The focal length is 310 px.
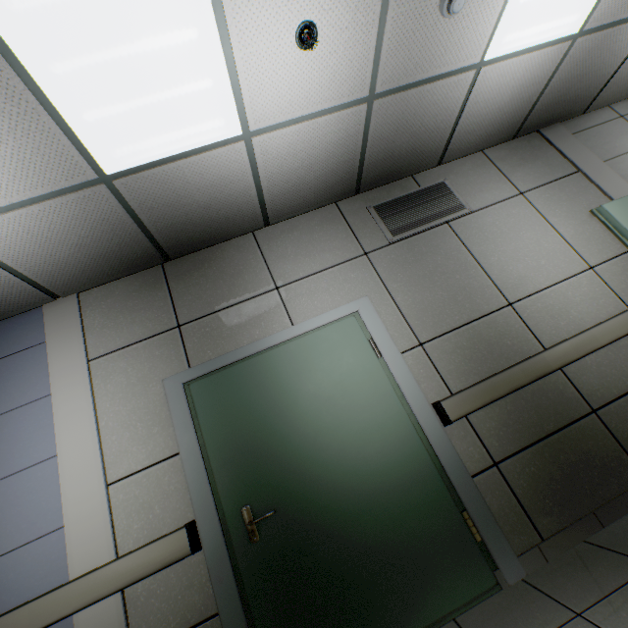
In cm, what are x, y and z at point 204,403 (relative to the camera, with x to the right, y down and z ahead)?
(-86, 71, 247)

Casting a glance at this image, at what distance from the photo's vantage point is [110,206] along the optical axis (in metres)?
2.28

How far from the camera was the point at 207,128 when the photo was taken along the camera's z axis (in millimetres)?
2090

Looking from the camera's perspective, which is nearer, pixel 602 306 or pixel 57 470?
pixel 57 470

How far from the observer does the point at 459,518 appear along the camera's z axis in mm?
2137

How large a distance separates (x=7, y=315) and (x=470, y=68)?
4.45 meters

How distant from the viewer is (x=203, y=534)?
6.93 feet

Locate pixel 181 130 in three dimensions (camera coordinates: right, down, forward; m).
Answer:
(-0.86, -1.19, 2.04)

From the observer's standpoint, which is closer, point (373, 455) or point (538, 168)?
point (373, 455)

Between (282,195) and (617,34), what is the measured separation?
3427 millimetres

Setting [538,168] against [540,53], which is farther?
[538,168]

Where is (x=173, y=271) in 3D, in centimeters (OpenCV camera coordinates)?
(-133, -40, 298)

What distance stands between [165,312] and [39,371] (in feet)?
3.55

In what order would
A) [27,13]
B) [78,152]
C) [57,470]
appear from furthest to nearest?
[57,470]
[78,152]
[27,13]

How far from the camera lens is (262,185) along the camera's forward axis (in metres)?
2.69

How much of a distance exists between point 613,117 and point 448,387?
13.3ft

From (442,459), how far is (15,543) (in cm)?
299

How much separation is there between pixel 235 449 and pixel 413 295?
6.41 ft

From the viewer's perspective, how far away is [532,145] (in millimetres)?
3586

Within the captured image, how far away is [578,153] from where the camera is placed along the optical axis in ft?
11.4

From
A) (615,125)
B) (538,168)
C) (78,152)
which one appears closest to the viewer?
(78,152)

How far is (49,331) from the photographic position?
2715 mm

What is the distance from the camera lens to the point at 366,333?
270 cm
